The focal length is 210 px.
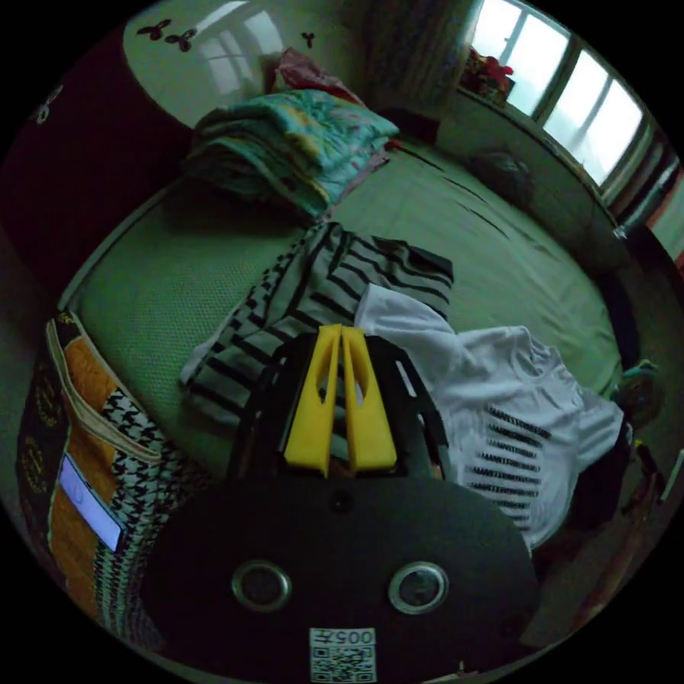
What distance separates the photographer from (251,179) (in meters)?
0.282

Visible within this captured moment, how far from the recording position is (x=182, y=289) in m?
0.265

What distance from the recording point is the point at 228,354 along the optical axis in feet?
0.679

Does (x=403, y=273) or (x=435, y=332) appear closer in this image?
(x=435, y=332)

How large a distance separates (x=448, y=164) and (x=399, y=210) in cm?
68.1

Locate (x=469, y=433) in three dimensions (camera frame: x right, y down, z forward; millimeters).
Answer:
(190, 137, 270)

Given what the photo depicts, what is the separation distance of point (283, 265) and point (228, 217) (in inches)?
7.80

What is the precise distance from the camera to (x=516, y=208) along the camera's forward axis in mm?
731

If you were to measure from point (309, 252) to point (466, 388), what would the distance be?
1.001 feet

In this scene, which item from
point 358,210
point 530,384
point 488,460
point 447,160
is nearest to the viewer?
point 488,460

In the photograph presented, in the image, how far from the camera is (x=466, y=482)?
24.7 cm

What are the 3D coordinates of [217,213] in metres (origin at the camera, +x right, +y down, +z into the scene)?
(-0.245, -0.251, 0.333)

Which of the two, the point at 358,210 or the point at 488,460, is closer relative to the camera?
the point at 488,460

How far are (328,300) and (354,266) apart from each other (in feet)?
0.231

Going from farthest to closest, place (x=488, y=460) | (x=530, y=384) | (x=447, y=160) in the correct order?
(x=447, y=160) > (x=530, y=384) > (x=488, y=460)

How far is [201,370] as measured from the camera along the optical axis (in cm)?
19.2

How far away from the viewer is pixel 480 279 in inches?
15.48

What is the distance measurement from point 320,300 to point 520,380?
1.262 feet

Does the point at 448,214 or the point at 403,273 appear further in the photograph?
the point at 448,214

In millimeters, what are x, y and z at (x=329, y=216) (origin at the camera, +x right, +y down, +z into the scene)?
(-25, -248, 381)

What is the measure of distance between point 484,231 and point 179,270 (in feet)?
2.453

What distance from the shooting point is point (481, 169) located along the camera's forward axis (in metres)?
0.711

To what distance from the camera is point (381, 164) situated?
526 mm
